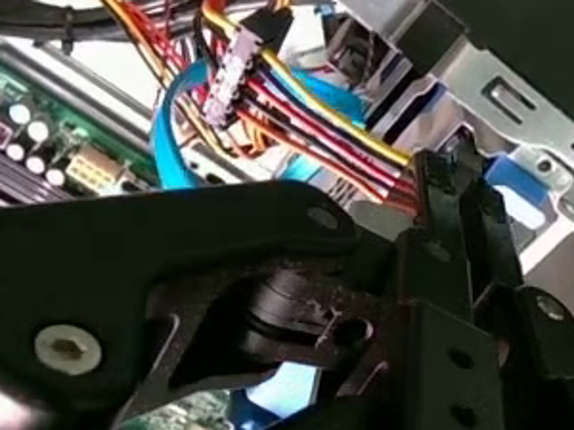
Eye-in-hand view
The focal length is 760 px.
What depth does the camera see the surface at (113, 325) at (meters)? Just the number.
0.078
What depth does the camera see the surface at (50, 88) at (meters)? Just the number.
0.337
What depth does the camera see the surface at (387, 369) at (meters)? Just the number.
0.091
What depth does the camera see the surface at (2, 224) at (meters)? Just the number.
0.084
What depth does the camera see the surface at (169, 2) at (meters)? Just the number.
0.263
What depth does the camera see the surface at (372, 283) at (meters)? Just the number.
0.115
